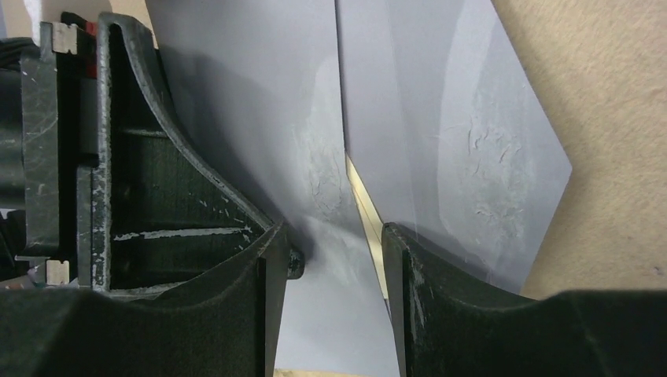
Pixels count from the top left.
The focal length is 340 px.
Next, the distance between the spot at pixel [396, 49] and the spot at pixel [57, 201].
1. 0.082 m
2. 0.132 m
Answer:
2
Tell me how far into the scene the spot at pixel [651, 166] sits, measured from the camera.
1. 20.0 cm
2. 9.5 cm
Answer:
2
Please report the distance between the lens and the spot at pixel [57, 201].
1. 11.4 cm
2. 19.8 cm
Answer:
1
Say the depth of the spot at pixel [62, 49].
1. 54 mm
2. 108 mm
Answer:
2
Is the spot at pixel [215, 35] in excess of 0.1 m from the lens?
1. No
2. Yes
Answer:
2
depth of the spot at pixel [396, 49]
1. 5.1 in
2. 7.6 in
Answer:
1
